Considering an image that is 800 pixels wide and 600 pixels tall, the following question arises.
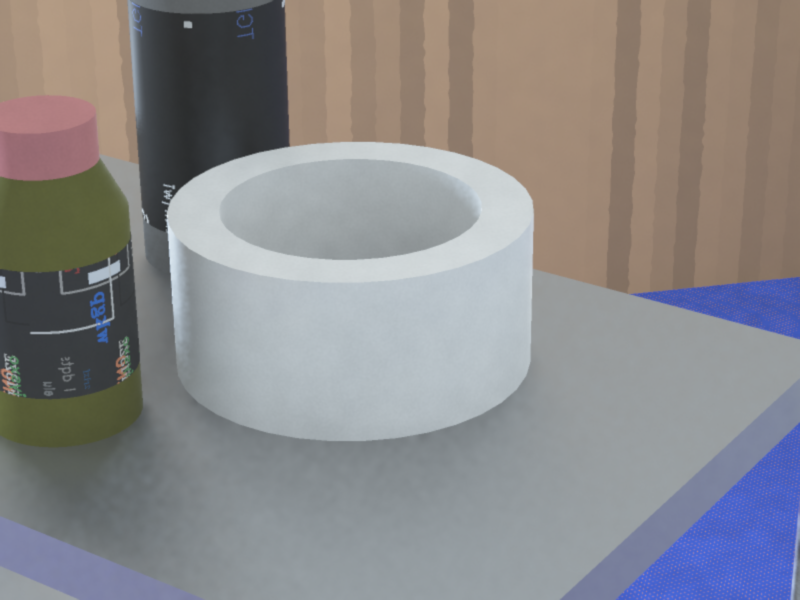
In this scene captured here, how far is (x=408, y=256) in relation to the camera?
1.758ft

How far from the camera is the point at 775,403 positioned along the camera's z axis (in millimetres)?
561

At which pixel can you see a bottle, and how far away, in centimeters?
(63, 280), 51.9 centimeters

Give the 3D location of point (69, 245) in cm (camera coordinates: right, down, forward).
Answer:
(-8.7, -1.4, 51.6)

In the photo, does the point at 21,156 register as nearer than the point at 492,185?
Yes

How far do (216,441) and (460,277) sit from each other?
81mm

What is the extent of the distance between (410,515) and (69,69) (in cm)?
335.6

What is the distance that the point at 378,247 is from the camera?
0.615 m

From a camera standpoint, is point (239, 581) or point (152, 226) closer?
point (239, 581)

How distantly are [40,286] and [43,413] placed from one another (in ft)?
0.125

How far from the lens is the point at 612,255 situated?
4.185 meters

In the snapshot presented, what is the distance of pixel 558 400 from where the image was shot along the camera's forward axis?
1.843ft

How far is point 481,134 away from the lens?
400.3 centimetres

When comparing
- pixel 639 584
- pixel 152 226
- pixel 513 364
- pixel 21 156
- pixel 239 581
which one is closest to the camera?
pixel 239 581

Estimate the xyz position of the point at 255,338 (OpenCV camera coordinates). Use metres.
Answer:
(-0.039, 0.010, 0.535)

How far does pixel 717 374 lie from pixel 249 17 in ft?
0.588

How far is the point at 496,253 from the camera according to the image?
53.8 centimetres

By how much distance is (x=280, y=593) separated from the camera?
474mm
